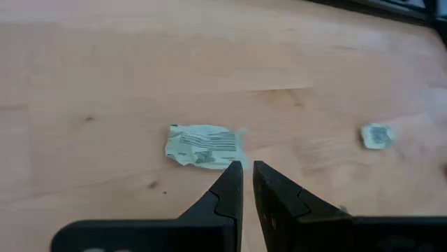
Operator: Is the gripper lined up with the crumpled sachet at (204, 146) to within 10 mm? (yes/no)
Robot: No
